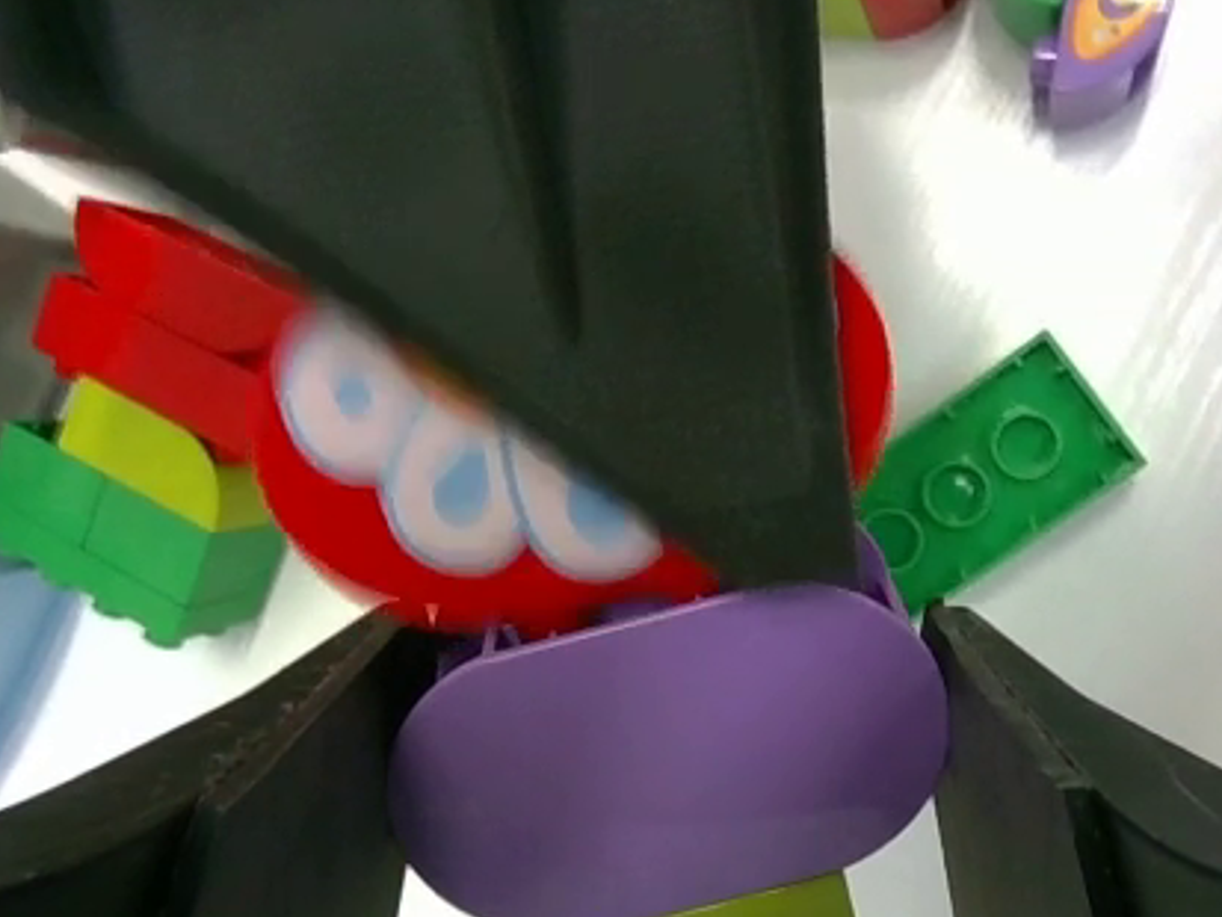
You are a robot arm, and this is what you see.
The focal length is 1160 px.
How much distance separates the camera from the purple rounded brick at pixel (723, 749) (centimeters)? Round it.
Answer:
The purple rounded brick at pixel (723, 749) sits about 12 centimeters away.
